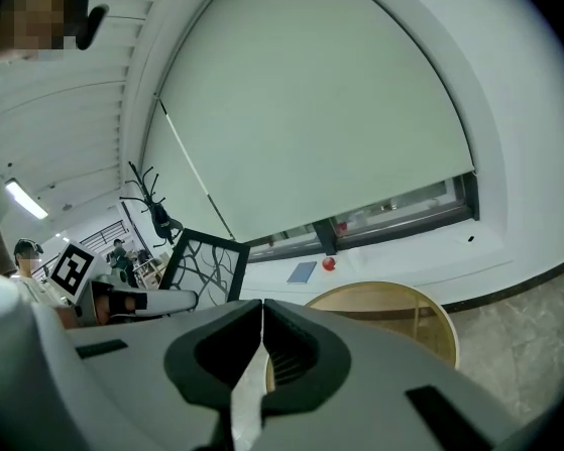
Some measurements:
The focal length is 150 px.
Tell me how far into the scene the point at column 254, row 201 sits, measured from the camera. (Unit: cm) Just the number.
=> 107.0
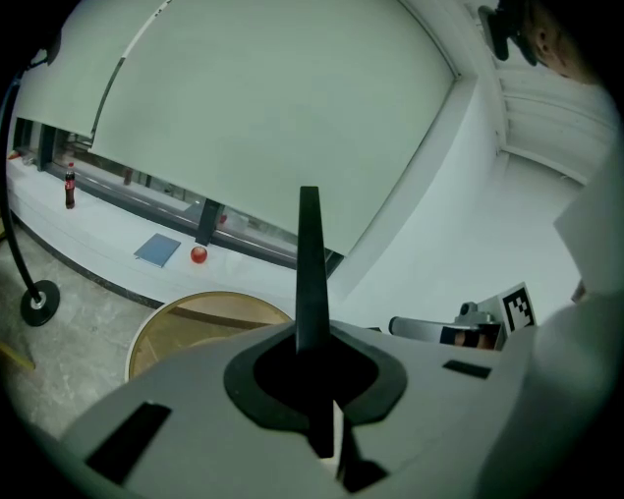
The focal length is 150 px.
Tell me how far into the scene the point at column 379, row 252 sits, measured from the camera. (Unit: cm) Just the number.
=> 86.1
